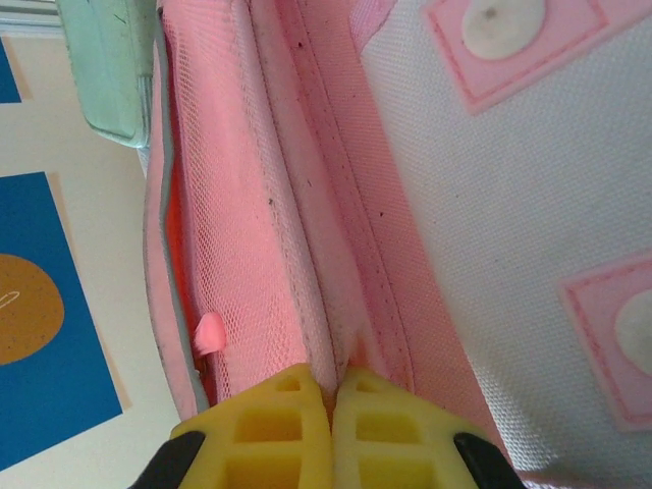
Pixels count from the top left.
(1) How far apart are the spot at pixel (48, 84) and the spot at pixel (122, 401) in real space, point to point, in mm? Tell me briefly.
Solution: Straight line: 532 millimeters.
(2) does the spot at pixel (310, 222) exceed 60 millimeters in distance from the camera
Answer yes or no.
Solution: yes
(3) Let me know the depth of the spot at pixel (62, 389). Use mm. Tell me briefly.
Solution: Approximately 624 millimeters.
(4) depth from camera for the spot at pixel (327, 326)
Use mm. Tell me briefly.
Solution: The camera is 86 millimeters from the spot at pixel (327, 326).
(5) State how much farther from the camera the spot at pixel (122, 401) is than the spot at pixel (338, 434). Use mm. Tell me briefly.
Solution: 609 millimeters, approximately.
